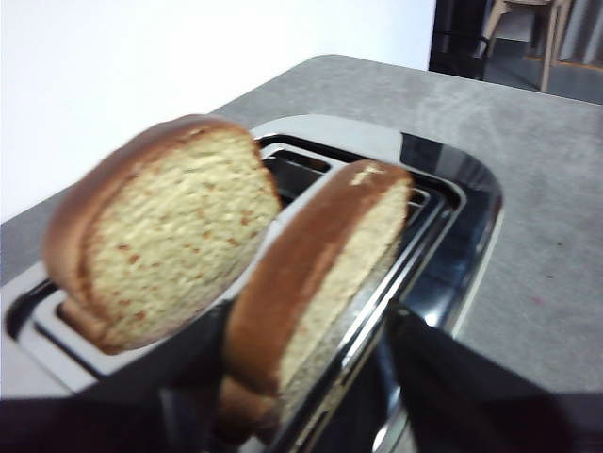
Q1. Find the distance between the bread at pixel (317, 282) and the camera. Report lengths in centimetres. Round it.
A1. Maybe 12 cm.

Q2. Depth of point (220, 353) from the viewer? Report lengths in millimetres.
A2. Approximately 116 mm.

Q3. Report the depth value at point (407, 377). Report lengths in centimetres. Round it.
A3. Roughly 11 cm from the viewpoint.

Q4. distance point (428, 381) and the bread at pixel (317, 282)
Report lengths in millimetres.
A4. About 37 mm apart.

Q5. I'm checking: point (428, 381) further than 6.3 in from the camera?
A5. No

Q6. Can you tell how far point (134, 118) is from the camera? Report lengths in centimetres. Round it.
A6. Roughly 62 cm from the viewpoint.

